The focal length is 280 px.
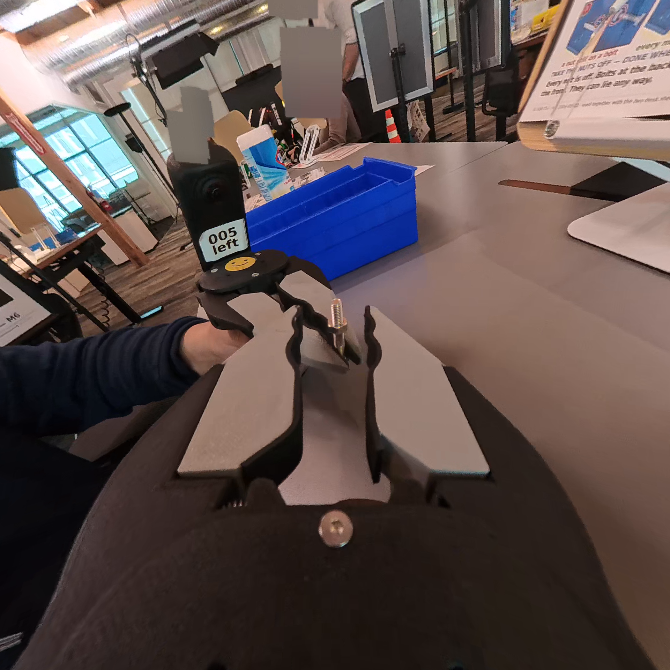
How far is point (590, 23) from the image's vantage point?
0.753 ft

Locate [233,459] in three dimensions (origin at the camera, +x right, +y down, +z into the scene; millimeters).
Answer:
(-23, 29, 65)

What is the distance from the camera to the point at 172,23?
4.639 meters

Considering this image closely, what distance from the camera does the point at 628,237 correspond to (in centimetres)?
28.2

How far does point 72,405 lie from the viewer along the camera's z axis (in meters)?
0.349

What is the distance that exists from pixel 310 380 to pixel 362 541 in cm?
24.9

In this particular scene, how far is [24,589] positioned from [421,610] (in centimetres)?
35.1

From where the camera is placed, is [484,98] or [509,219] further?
[484,98]

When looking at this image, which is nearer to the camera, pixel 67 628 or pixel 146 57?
pixel 67 628

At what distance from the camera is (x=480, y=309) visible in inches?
11.24

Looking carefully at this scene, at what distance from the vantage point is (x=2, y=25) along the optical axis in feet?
8.976

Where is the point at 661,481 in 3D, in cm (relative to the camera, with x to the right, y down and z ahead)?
(17.3, 7.8, 14.9)

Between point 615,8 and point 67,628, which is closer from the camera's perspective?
point 67,628

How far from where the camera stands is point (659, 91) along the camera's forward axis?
187 mm

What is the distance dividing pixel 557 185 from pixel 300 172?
3.750 feet

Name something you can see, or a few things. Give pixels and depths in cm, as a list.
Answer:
- blue bin (334, 224): 37.6 cm
- upright bolt (336, 326): 14.6 cm

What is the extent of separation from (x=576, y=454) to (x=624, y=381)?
0.068 meters

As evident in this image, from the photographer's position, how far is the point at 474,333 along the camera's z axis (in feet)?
0.872
